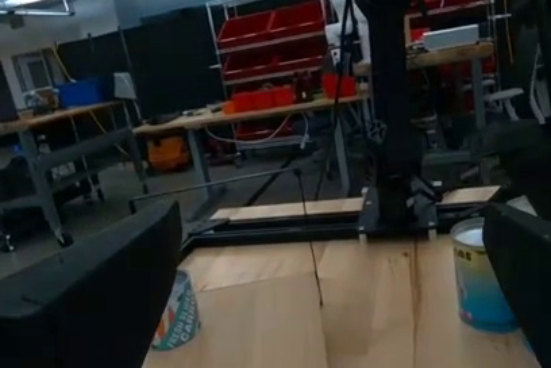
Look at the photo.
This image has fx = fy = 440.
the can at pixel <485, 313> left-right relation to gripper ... right
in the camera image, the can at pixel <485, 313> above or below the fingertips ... below
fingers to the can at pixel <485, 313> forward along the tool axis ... 268 mm
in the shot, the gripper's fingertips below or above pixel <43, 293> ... above
